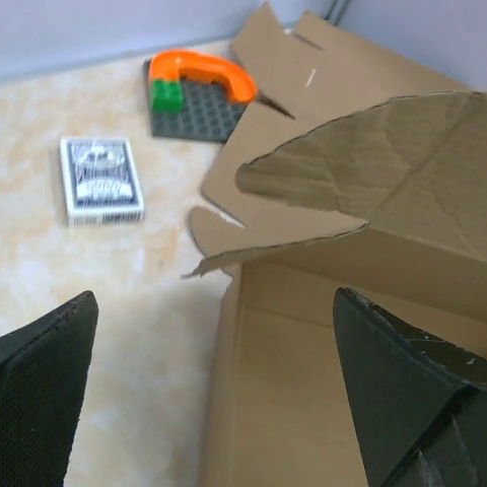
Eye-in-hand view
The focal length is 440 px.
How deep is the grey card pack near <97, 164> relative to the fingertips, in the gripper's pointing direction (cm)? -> 23
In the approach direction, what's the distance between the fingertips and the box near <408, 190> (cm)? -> 2
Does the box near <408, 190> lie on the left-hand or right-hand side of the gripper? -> right
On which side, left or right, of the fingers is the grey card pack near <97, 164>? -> left
